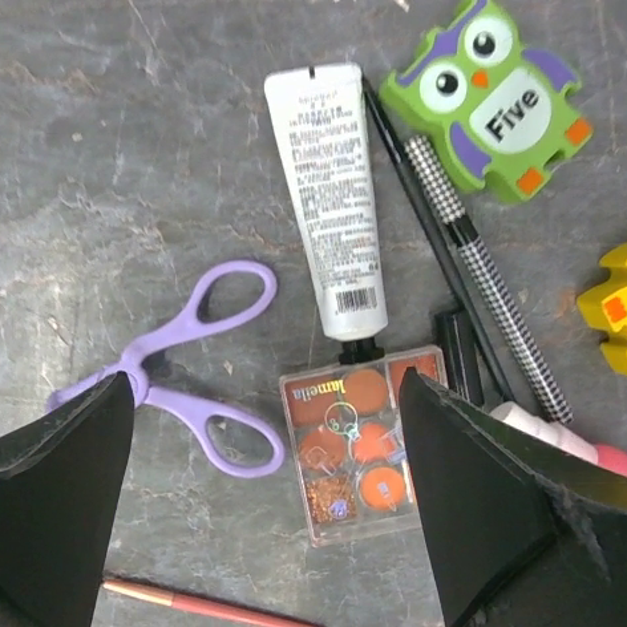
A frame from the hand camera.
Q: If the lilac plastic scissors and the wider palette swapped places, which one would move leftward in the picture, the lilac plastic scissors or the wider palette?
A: The wider palette.
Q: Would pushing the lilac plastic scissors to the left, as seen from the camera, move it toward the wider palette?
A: No.
